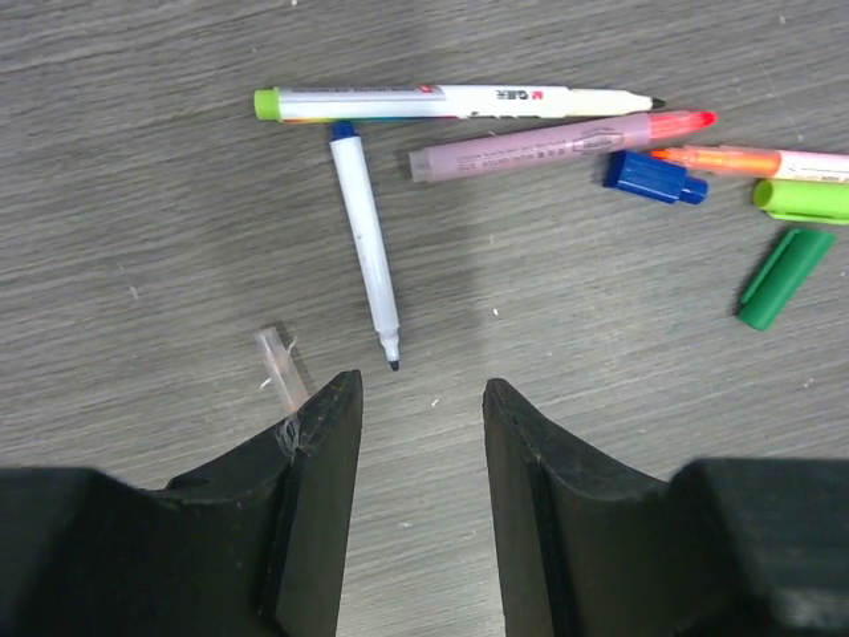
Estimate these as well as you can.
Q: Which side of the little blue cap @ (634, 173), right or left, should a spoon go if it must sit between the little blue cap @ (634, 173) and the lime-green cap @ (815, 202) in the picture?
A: right
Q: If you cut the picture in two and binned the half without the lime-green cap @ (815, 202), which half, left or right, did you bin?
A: left
